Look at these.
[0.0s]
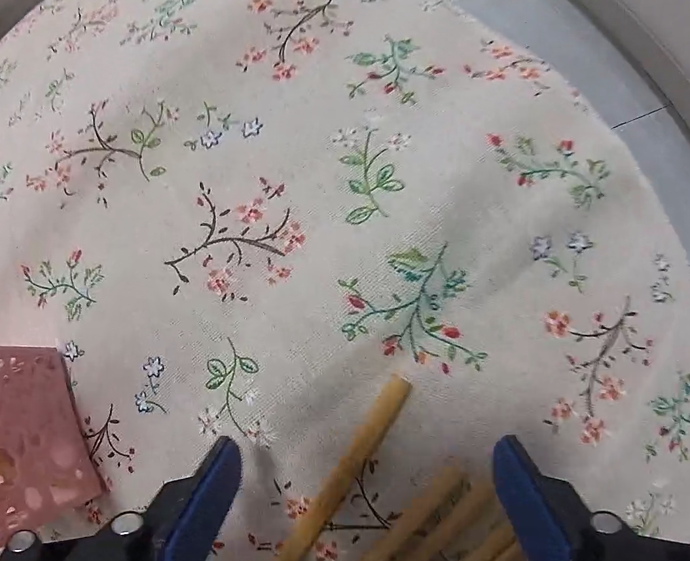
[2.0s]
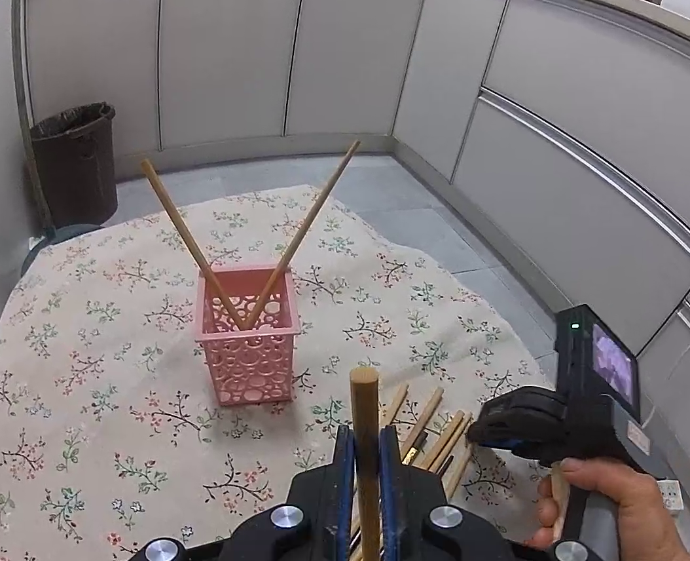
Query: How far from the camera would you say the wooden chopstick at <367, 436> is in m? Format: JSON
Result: {"value_m": 0.099}
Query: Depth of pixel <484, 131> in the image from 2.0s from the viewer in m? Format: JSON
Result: {"value_m": 1.018}
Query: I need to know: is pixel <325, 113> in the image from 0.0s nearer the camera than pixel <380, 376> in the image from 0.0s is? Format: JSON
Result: {"value": false}
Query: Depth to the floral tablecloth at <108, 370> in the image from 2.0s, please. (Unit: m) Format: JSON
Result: {"value_m": 0.350}
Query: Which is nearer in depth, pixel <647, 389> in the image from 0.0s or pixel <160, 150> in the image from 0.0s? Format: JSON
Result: {"value": "pixel <647, 389> in the image from 0.0s"}
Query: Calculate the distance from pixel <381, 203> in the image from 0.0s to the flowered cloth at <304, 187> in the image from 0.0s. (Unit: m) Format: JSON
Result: {"value_m": 0.031}
